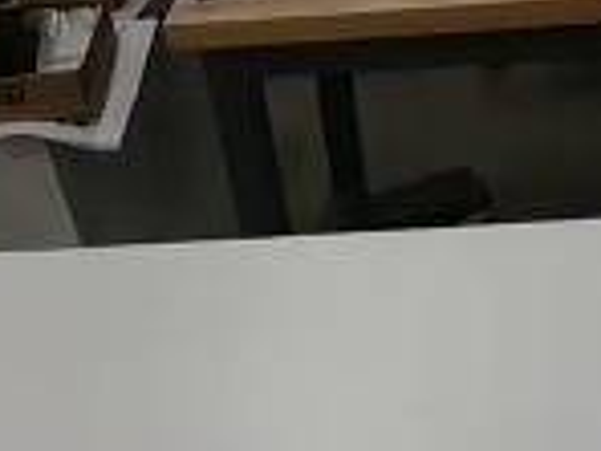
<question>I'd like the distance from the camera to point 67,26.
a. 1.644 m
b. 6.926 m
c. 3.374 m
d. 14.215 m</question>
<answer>a.</answer>
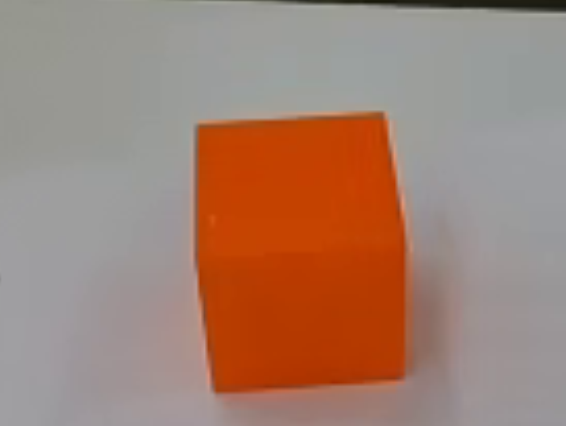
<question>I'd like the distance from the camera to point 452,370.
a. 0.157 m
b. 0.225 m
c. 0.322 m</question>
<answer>c.</answer>
